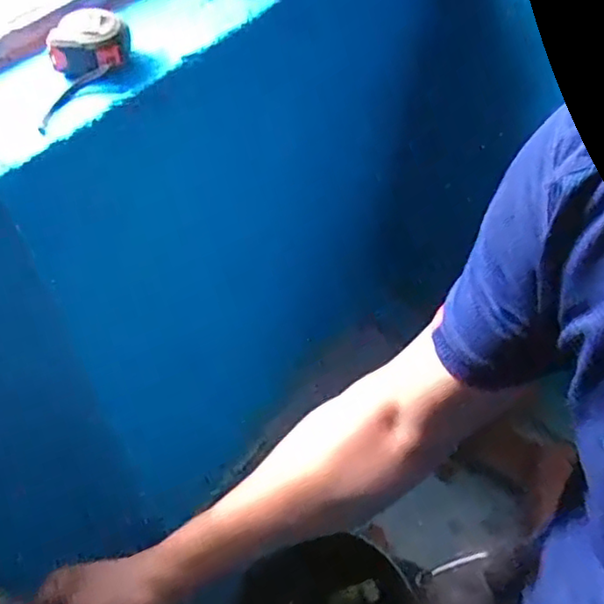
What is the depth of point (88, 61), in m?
0.549
